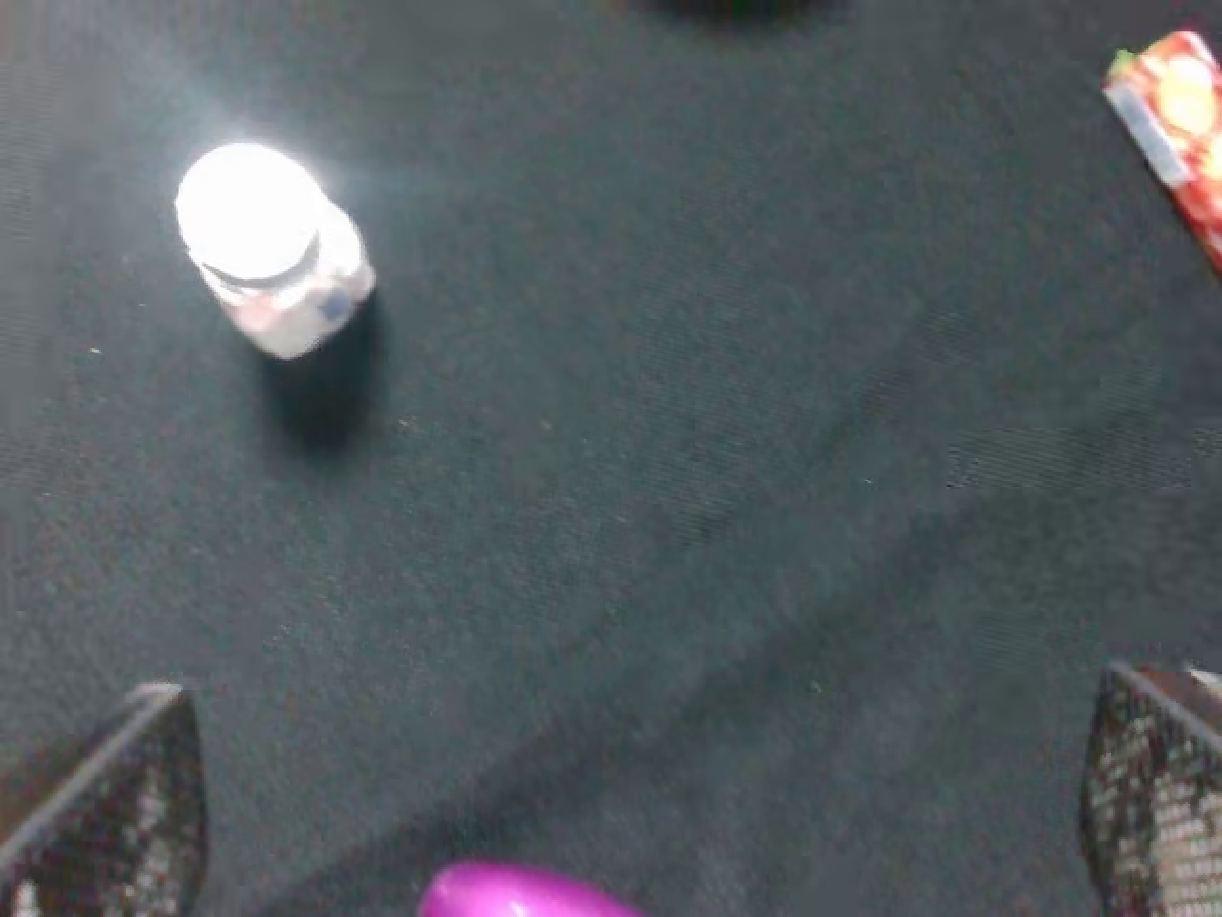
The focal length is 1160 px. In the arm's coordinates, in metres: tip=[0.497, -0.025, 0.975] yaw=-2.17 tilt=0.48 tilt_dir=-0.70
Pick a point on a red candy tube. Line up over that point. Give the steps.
Red candy tube: at (1175, 125)
Going straight down, the gripper lands at: (554, 619)
Error right in the picture: about 0.205 m
Error up in the picture: about 0.163 m
Picture right, in the arm's axes = (cos(yaw), sin(yaw)) = (cos(-2.17), sin(-2.17)) = (-0.564, -0.826)
Picture up, in the arm's axes = (-sin(yaw), cos(yaw)) = (0.826, -0.564)
Move = error right * picture right + error up * picture up = 0.205 * (-0.564, -0.826) + 0.163 * (0.826, -0.564) = (0.019, -0.261) m
Target = tip + move = (0.497, -0.025) + (0.019, -0.261) = (0.516, -0.286) m
Length of the move = sqrt(0.019^2 + (-0.261)^2) = 0.262 m
Lined up already (within 0.02 m)? 0.262 >= 0.02, so no
